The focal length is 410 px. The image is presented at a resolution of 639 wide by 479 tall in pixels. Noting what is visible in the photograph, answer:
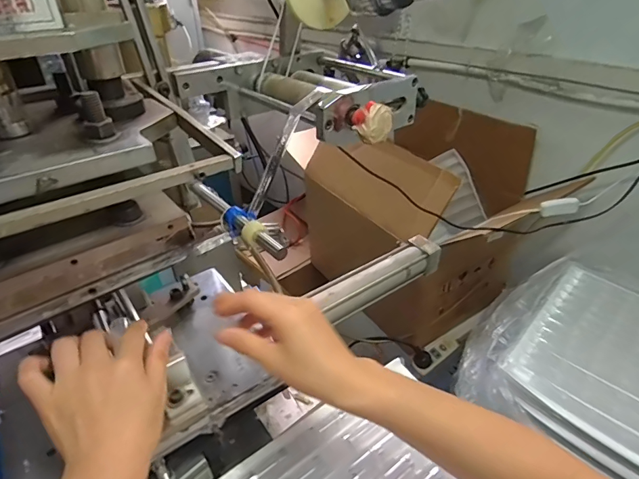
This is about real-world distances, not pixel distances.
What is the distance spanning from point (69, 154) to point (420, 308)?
852 millimetres

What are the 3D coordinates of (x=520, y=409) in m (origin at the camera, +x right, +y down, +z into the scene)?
(0.285, 0.242, 0.580)

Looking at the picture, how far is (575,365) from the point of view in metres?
0.598

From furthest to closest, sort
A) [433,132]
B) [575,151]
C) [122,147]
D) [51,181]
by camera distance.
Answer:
[433,132]
[575,151]
[122,147]
[51,181]

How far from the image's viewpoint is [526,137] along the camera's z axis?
0.903 meters

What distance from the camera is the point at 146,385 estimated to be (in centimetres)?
30.6

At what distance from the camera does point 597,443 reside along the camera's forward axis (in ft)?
1.734

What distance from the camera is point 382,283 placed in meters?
0.593

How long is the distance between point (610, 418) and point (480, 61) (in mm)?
772

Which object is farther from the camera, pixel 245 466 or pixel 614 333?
pixel 614 333

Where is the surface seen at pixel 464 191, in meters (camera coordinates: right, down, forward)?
(0.376, -0.124, 1.062)

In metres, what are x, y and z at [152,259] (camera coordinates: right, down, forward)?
(-0.138, 0.017, 0.338)

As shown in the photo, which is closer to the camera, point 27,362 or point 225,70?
point 27,362

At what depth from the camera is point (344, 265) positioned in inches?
45.17

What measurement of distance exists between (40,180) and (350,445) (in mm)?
375

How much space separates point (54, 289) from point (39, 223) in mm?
82

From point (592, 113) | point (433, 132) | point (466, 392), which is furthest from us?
point (433, 132)

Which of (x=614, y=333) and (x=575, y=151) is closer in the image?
(x=614, y=333)

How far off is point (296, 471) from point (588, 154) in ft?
2.984

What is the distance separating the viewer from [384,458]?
0.423 m

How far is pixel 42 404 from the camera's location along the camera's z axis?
0.919 feet

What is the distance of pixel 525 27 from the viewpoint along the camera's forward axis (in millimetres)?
911

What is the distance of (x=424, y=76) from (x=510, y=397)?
0.824m
